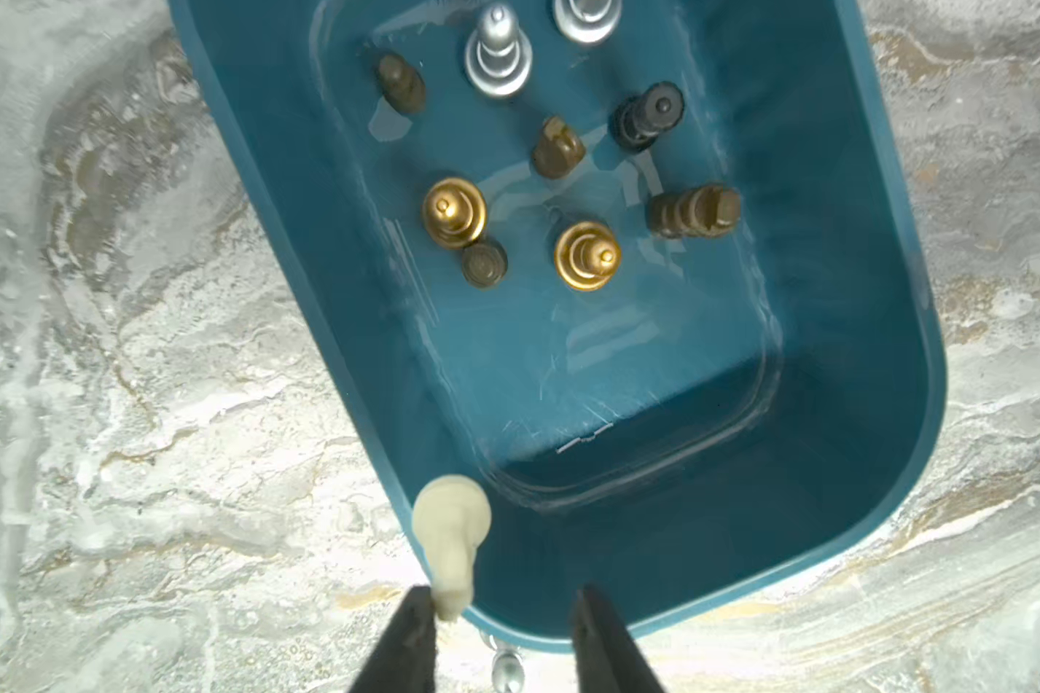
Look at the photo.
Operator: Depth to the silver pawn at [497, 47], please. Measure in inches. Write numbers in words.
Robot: Six inches.
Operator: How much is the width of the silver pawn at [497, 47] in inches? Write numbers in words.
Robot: One inch.
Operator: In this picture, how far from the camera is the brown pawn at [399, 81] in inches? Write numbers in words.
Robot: Six inches.
